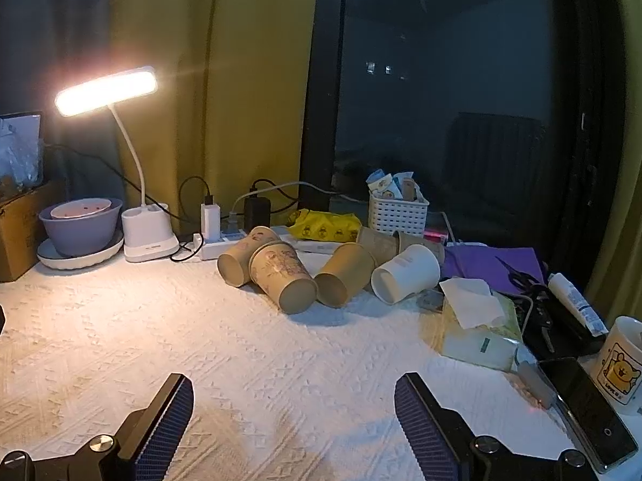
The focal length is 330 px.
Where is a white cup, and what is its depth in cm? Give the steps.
Location: (405, 270)
Edge pixels: (397, 254), (413, 295)
Size in the image = √((413 - 397)² + (295 - 254)²) = 44 px
Physical size ≈ 5.9 cm
Distance = focal length × physical size / size in the image = 330 × 5.9 / 44 = 44.3 cm
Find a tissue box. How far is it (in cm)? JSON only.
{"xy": [479, 332], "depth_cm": 30.9}
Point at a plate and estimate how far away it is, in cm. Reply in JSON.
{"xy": [79, 262], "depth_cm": 45.4}
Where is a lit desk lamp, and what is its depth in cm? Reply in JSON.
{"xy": [106, 91], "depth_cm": 34.6}
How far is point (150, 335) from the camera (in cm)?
33.4
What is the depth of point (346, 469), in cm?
22.0
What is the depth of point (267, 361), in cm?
32.6
